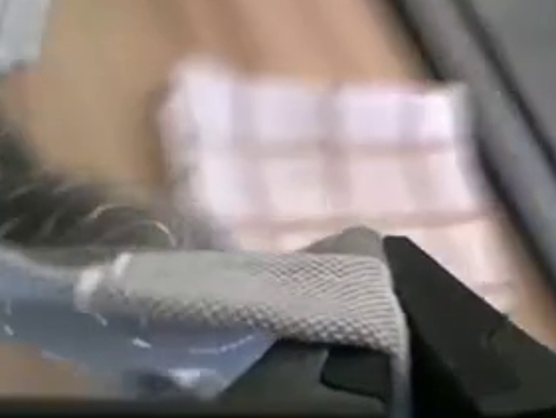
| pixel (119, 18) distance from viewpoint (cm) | 44 |
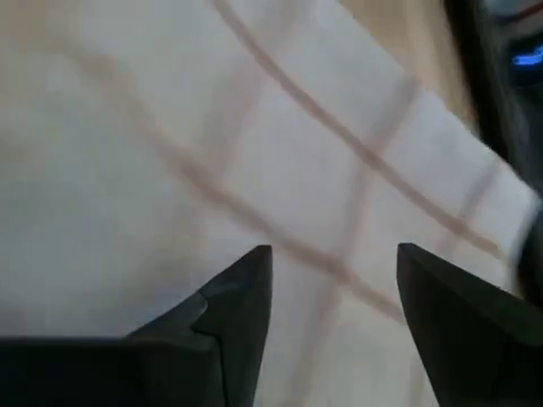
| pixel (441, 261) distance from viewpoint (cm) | 9 |
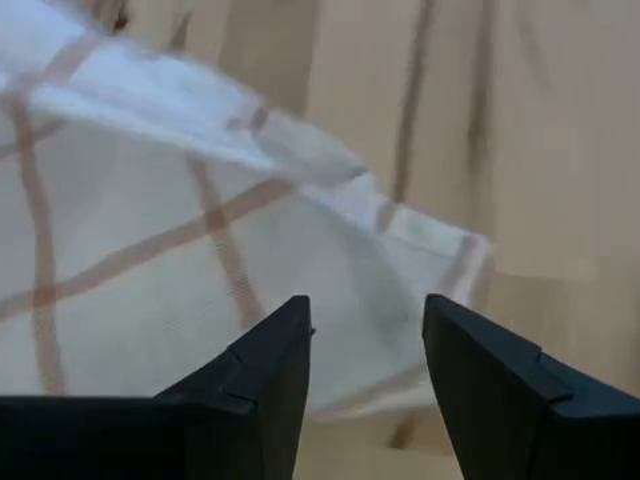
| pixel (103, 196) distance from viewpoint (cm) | 18 |
